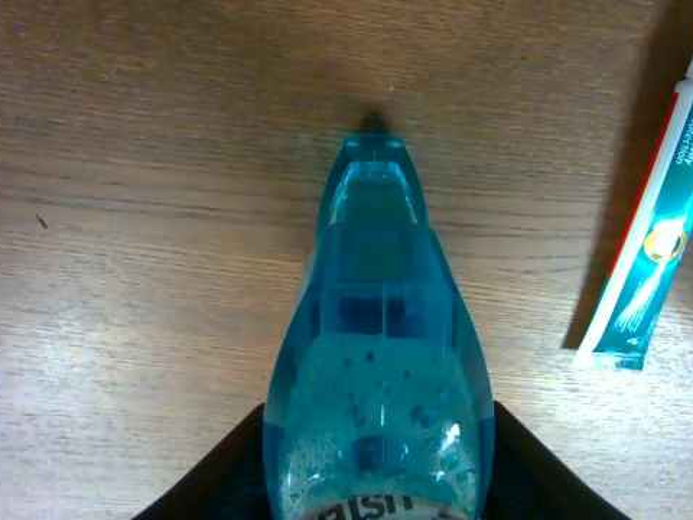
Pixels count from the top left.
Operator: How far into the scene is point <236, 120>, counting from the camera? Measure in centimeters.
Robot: Somewhere near 18.1 cm.
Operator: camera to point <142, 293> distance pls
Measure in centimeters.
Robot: It's roughly 21.4 cm from the lens.
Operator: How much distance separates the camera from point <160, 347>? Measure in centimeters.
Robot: Approximately 22.6 cm.
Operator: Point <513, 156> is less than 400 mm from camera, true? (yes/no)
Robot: Yes
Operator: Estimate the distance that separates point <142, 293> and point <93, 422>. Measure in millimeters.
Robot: Somewhere around 85 mm.
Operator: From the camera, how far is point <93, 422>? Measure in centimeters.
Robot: It's about 24.8 cm away.
